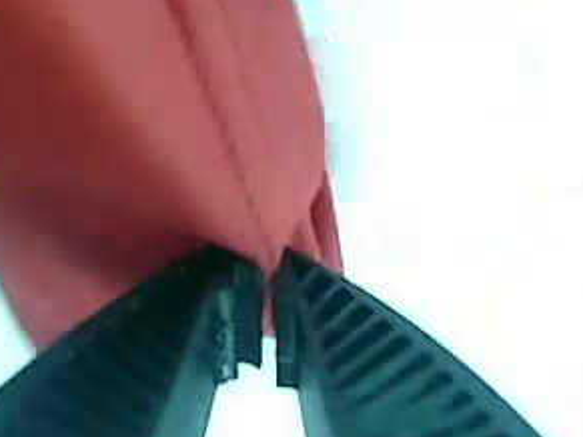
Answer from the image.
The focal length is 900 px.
**Question:** Between the surface at [453, 427] and the surface at [245, 345], which is nearer the lens? Answer in a sentence.
**Answer:** The surface at [453, 427] is closest.

**Question:** am i right that the surface at [543, 315] is further from camera than the surface at [193, 349]
**Answer:** yes

**Question:** 8cm — is the surface at [507, 173] closer than that to the camera?
**Answer:** no

